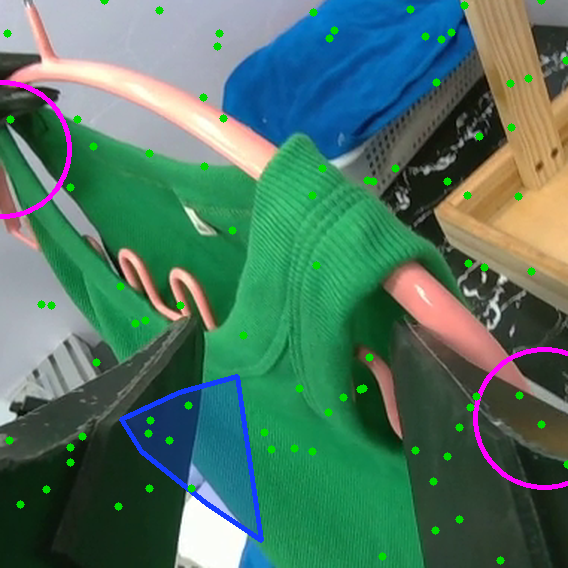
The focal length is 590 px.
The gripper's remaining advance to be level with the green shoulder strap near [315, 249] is 1.9 centimeters.
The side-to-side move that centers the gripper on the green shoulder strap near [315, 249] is 0.6 centimeters right.
